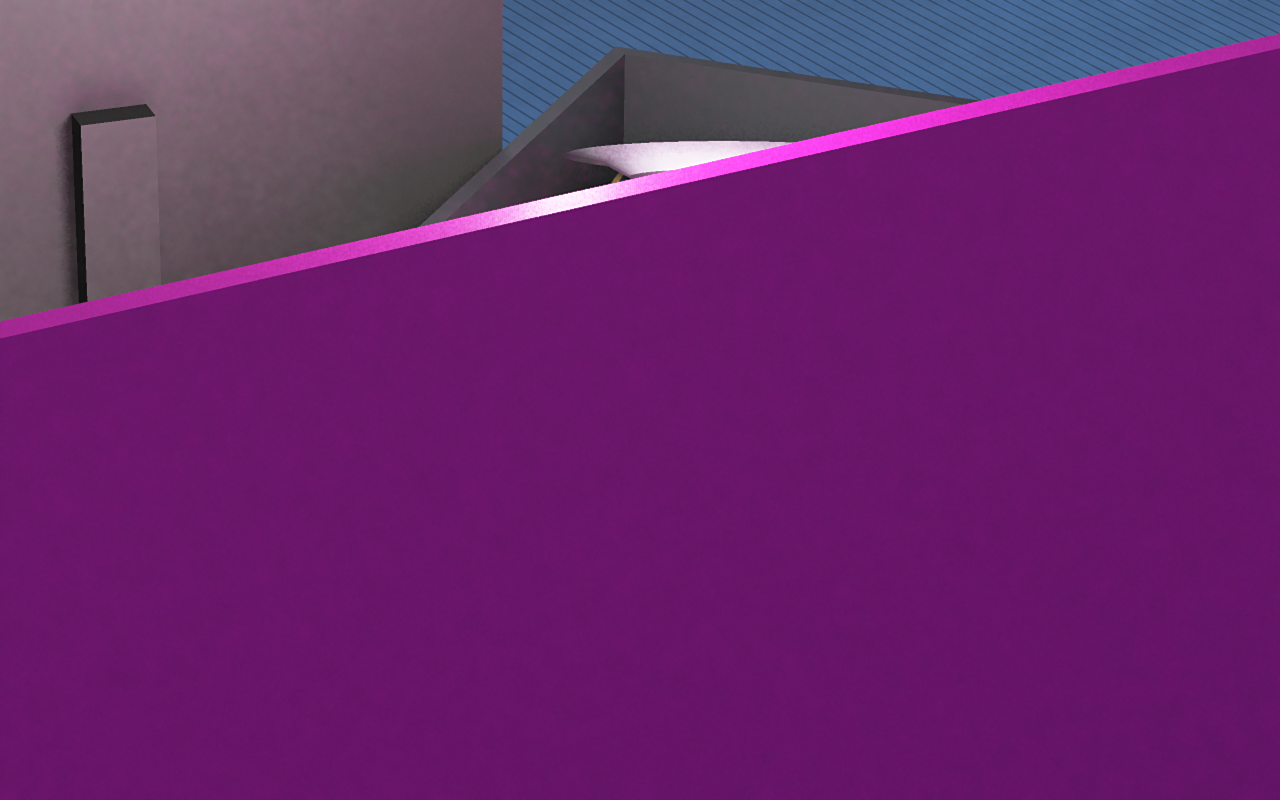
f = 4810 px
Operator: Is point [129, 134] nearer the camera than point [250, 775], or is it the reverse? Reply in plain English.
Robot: Of point [129, 134] and point [250, 775], the shallower in depth is point [250, 775].
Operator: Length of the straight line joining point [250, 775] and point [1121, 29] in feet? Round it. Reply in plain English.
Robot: The actual distance between point [250, 775] and point [1121, 29] is close to 14 ft.
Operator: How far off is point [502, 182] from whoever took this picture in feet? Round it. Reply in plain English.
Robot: The estimated depth of point [502, 182] from the camera is 11 ft.
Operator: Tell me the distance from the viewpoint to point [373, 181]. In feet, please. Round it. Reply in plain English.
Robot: Point [373, 181] lies at roughly 12 ft from the camera.
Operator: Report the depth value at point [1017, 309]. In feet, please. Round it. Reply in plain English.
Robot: Seen from the camera, point [1017, 309] lies at a depth of 10 ft.
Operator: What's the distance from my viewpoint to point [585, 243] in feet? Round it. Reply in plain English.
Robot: The z-distance from the camera to point [585, 243] is 9 ft.
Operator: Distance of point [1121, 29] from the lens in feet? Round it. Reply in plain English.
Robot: Point [1121, 29] lies at roughly 22 ft from the camera.
